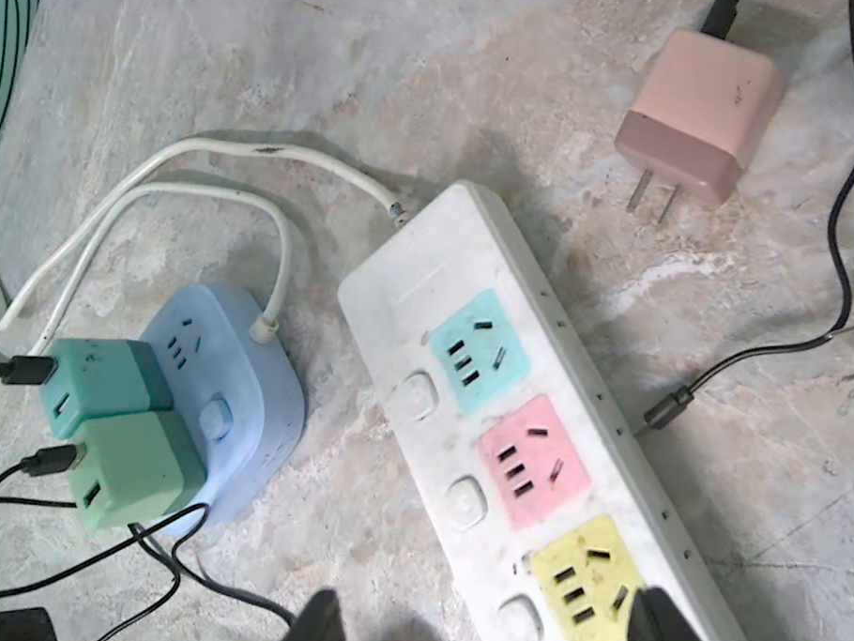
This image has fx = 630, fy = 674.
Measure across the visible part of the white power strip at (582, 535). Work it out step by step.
Physical span ≈ 8.0 cm
Edges: (464, 600), (663, 491)
Span in pixels = √((663 - 464)² + (600 - 491)²) = 227 px
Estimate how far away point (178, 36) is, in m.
0.402
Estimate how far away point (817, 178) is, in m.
0.219
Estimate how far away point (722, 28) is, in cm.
22.7
